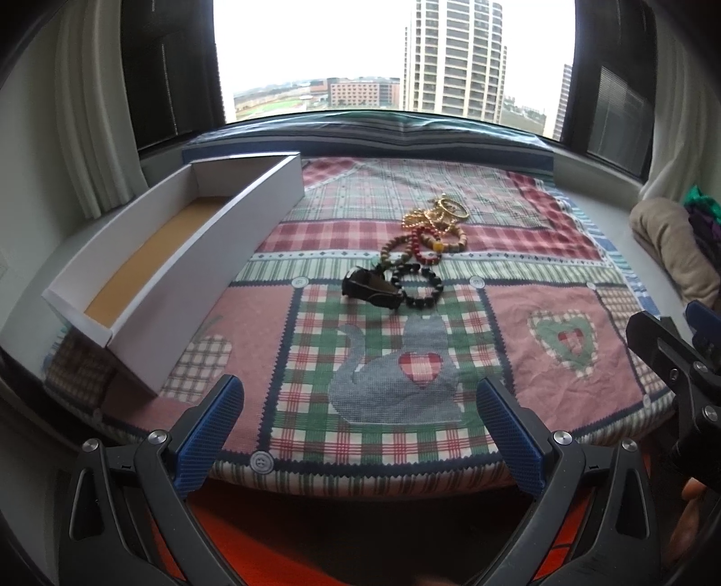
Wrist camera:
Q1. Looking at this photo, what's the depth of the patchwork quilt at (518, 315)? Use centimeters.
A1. 31.5 centimeters

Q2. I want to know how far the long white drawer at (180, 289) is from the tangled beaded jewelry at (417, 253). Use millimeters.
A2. 319 millimeters

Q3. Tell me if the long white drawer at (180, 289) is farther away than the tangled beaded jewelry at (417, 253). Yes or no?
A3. no

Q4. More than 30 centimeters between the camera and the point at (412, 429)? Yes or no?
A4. no

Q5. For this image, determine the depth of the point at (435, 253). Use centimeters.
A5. 39.8 centimeters

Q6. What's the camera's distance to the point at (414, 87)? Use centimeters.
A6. 68.5 centimeters

